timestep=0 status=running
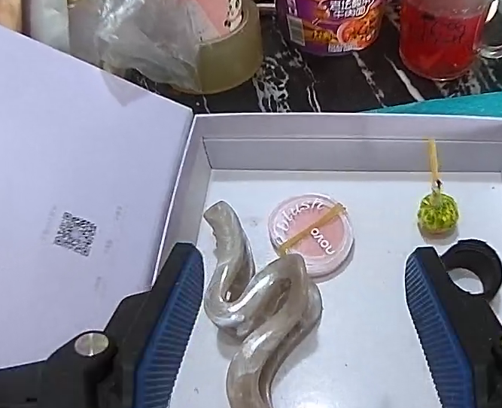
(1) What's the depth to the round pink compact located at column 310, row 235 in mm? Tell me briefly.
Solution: 287 millimeters or so.
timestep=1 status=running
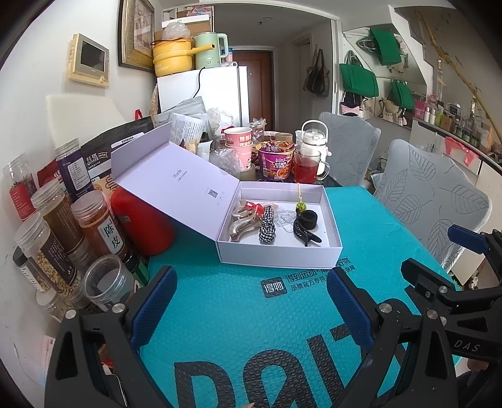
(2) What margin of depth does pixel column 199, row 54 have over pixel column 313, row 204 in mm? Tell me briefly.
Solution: The gap is 286 millimeters.
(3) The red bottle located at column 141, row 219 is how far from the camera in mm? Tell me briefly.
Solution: I'd say 323 millimeters.
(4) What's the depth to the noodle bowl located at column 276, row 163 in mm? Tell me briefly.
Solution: Close to 601 millimeters.
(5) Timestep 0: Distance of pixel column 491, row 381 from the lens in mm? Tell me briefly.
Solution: About 70 millimeters from the camera.
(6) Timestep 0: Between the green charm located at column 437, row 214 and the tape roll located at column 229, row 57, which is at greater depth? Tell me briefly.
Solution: The tape roll lies farther out.
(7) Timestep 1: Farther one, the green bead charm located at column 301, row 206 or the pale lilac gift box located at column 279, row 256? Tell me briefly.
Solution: I think the green bead charm.
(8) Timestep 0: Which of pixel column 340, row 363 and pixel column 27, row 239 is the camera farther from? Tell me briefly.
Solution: pixel column 340, row 363
